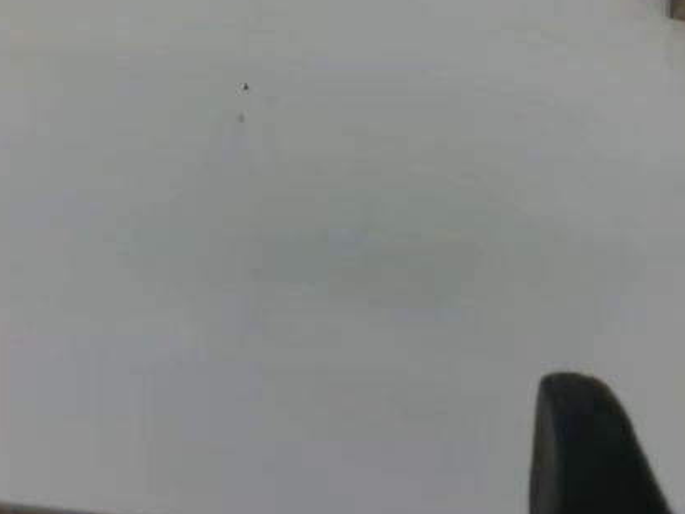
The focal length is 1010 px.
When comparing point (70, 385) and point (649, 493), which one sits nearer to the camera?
point (649, 493)

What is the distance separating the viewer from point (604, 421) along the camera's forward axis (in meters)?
0.111

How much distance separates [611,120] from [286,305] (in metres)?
0.204

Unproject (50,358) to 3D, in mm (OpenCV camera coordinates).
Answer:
(-139, 48, 487)

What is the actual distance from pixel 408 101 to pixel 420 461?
7.75 inches

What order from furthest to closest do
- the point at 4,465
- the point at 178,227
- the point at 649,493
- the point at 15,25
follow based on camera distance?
1. the point at 15,25
2. the point at 178,227
3. the point at 4,465
4. the point at 649,493

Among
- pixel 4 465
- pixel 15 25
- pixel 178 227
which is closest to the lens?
pixel 4 465

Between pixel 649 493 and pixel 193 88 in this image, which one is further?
pixel 193 88

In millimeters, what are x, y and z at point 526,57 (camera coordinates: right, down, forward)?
(103, -112, 565)

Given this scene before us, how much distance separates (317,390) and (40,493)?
0.131 m

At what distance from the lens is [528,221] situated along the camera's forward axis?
1.708 feet

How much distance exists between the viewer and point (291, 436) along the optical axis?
1.549 ft

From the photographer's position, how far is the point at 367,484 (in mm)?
463

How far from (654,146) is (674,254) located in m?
0.063

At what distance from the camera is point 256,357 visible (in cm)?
48.8

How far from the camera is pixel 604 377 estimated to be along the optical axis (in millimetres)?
486

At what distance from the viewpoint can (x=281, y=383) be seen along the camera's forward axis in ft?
1.583

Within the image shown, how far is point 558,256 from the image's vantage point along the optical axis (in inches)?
20.18

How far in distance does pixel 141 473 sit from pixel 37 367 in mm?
73

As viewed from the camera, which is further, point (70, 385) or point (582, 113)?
point (582, 113)

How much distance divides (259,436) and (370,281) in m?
0.094

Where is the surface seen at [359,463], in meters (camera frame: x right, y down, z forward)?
(0.008, 0.094, 0.467)

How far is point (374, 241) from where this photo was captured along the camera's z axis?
515mm
